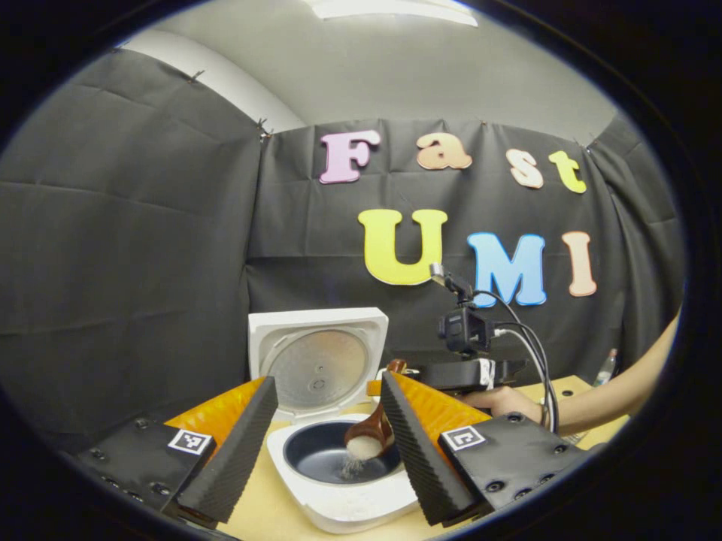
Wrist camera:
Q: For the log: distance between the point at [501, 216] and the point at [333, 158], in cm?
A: Close to 81.2 cm.
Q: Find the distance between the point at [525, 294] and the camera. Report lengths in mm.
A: Around 804 mm.
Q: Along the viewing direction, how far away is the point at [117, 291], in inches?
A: Approximately 15.8 in.
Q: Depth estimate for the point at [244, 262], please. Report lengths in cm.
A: I'd estimate 95.4 cm.
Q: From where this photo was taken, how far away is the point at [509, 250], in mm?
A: Maybe 844 mm.
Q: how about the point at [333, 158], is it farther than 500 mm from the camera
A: Yes
